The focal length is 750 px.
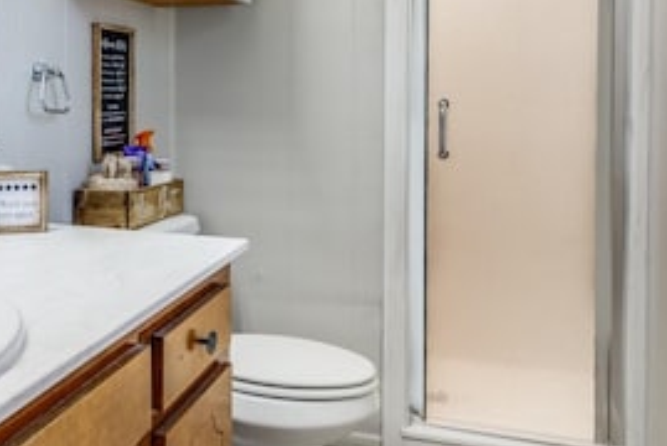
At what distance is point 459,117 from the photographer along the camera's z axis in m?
2.48

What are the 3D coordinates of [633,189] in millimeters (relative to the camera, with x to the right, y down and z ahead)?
(822, -114, 2357)

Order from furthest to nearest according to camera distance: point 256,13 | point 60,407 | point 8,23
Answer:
1. point 256,13
2. point 8,23
3. point 60,407

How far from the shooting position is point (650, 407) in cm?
233

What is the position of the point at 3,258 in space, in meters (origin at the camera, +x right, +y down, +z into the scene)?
(-0.58, 0.07, 1.26)

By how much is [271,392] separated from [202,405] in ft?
1.94

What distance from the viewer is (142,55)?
7.38 feet

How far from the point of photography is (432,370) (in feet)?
8.68

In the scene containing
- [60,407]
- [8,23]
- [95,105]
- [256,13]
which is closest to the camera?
[60,407]

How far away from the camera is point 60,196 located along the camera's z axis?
72.9 inches

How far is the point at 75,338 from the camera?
90cm

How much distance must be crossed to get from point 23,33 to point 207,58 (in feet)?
2.91

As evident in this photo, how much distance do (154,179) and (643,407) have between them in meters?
1.50

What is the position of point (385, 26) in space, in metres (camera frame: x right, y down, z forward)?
(0.15, -0.61, 2.34)

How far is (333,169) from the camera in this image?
8.05ft

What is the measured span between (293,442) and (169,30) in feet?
4.39

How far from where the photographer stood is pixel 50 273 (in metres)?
1.17

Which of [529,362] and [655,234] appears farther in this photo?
[529,362]

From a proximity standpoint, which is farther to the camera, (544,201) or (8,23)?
(544,201)

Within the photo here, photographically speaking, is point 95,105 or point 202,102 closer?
point 95,105

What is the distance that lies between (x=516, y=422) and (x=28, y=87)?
6.06ft

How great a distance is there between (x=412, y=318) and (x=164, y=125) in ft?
3.28

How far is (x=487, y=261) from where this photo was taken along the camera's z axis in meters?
2.58
